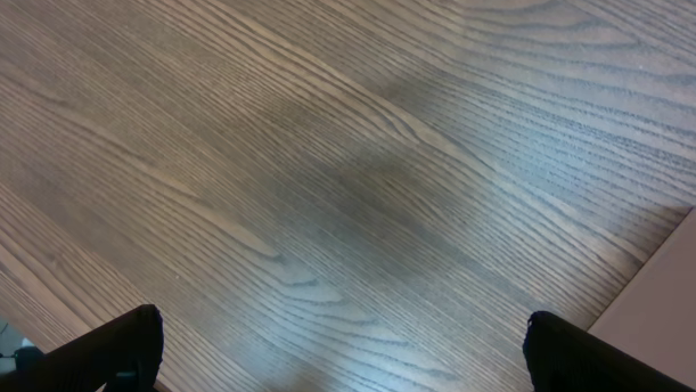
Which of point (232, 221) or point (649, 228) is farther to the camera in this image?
point (232, 221)

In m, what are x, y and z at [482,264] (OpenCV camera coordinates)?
(0.108, 0.055, 0.296)

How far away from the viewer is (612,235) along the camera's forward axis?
273 mm

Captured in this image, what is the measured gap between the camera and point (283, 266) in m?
0.335

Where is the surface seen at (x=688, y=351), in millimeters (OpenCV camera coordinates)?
(181, 83, 195)

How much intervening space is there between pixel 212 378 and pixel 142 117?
0.264 m

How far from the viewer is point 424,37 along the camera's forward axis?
0.288 m

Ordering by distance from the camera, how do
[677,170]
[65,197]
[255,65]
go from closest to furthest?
[677,170], [255,65], [65,197]

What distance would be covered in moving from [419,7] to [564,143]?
151mm

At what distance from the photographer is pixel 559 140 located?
27.4 cm

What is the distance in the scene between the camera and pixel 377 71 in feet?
0.979

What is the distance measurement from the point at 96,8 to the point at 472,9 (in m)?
0.346

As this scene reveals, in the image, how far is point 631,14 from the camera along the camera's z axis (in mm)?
256

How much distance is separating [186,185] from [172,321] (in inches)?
5.50

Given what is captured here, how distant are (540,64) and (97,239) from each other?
439 mm

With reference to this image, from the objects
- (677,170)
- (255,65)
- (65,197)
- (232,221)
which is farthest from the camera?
(65,197)

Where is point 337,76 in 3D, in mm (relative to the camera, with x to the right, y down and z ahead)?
(-8, -99, 306)

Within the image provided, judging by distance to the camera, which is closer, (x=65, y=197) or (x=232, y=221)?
(x=232, y=221)

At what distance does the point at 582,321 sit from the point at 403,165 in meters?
0.183

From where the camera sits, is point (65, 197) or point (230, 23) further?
point (65, 197)

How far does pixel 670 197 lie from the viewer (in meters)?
0.262

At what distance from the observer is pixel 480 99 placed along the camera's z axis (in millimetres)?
283

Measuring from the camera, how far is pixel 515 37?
0.897 feet
